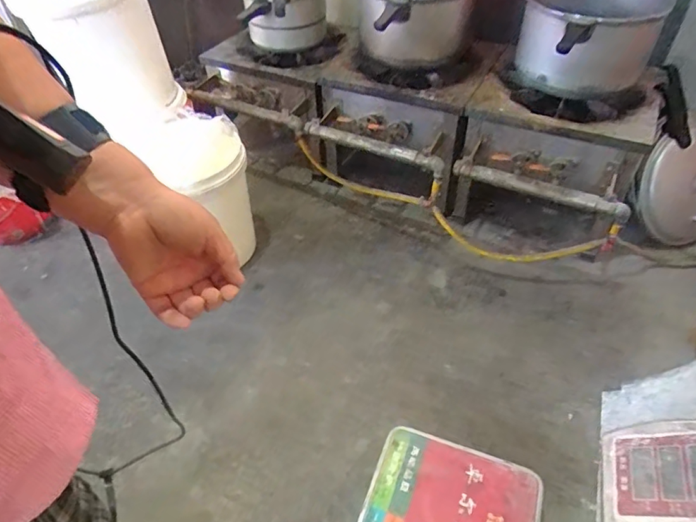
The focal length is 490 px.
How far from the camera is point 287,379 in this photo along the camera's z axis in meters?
1.21

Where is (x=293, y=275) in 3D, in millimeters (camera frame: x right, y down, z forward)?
(-165, 44, 1453)

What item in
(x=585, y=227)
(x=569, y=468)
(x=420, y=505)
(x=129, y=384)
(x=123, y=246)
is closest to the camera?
(x=123, y=246)

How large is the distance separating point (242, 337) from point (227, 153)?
1.574 ft

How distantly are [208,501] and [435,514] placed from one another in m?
0.46

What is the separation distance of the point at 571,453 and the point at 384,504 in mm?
435

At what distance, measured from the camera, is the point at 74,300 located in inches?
54.88

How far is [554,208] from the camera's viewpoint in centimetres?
153.9

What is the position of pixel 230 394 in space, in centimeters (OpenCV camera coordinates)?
(-28.3, 32.2, 116.9)

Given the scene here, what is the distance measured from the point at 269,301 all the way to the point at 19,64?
107.2 cm

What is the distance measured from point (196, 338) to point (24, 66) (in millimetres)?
996

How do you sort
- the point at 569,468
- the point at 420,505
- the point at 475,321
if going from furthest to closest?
the point at 475,321
the point at 569,468
the point at 420,505

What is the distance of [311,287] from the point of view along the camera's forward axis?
141.8 centimetres

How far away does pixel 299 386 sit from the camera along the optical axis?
1195 millimetres

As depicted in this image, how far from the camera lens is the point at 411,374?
122.0 centimetres

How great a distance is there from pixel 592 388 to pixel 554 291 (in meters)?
0.34

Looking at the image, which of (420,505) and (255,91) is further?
(255,91)

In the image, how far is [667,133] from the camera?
1414mm

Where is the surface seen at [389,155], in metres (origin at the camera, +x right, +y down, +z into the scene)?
(0.116, -0.293, 1.353)

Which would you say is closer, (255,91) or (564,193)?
(564,193)

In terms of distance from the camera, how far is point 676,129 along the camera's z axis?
141.6 centimetres

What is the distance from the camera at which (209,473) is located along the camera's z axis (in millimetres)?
1029

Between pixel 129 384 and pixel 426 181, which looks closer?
pixel 129 384
